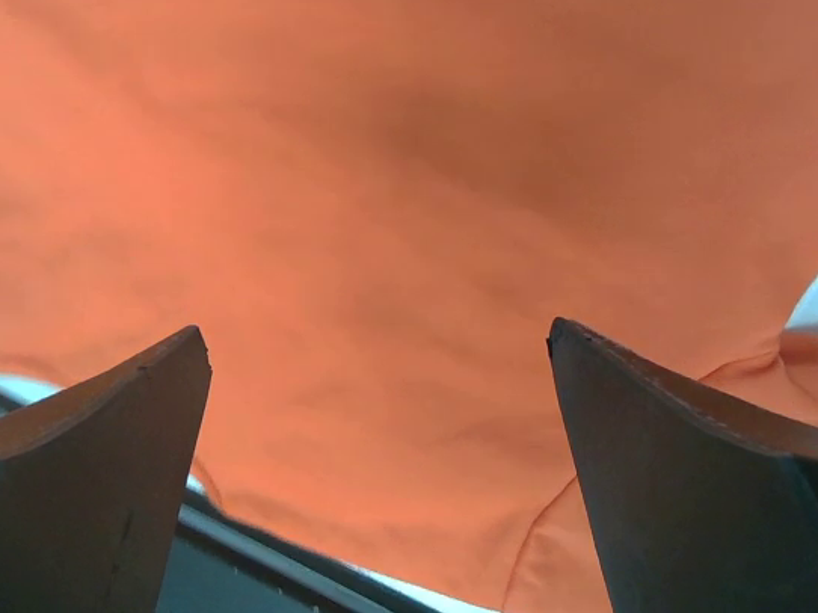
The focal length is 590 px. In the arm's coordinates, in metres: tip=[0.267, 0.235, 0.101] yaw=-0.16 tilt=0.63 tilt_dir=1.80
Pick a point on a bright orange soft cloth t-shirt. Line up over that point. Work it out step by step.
Bright orange soft cloth t-shirt: at (364, 136)
Where the gripper would land: (443, 238)
Error right in the picture ≈ -0.034 m
Error up in the picture ≈ 0.039 m
Picture right, in the arm's axes = (cos(yaw), sin(yaw)) = (cos(-0.16), sin(-0.16)) = (0.987, -0.159)
Picture up, in the arm's axes = (-sin(yaw), cos(yaw)) = (0.159, 0.987)
Move = error right × picture right + error up × picture up = -0.034 × (0.987, -0.159) + 0.039 × (0.159, 0.987) = (-0.027, 0.044) m
New position = tip + move = (0.267, 0.235) + (-0.027, 0.044) = (0.240, 0.279) m
Distance to move = √((-0.027)² + 0.044²) = 0.052 m
Lined up to begin with (within 0.02 m)? 0.052 ≥ 0.02, so no
